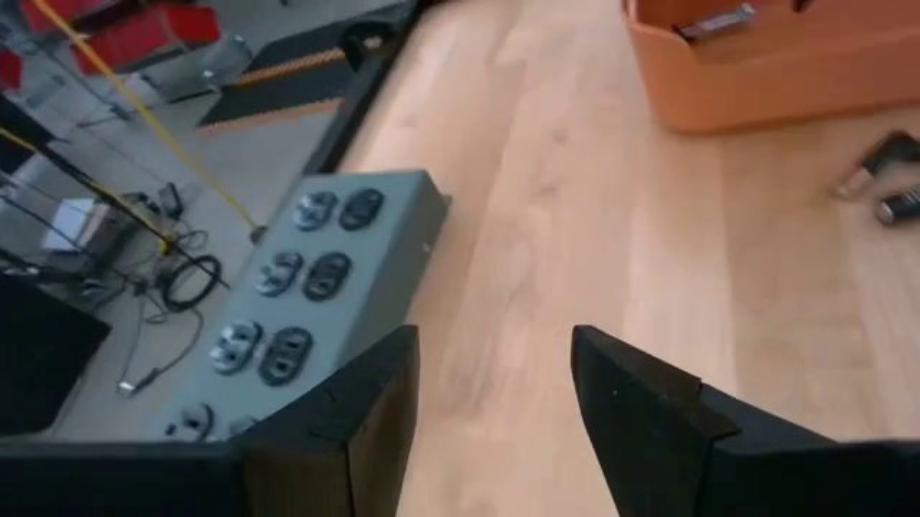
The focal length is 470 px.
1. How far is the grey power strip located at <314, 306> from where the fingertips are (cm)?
Approx. 17.8 centimetres
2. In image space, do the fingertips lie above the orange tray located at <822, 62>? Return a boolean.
False
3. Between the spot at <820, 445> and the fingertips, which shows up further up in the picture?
The fingertips
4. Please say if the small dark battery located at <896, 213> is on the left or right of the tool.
Right
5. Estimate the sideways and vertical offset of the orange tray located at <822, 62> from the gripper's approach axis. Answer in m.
Right by 0.154 metres, up by 0.070 metres
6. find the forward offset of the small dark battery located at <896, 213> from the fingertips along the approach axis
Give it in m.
Approx. 0.099 metres
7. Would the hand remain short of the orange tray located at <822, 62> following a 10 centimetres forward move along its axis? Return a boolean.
True
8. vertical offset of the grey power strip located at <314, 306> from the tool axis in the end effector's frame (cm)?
Down by 5.6 centimetres
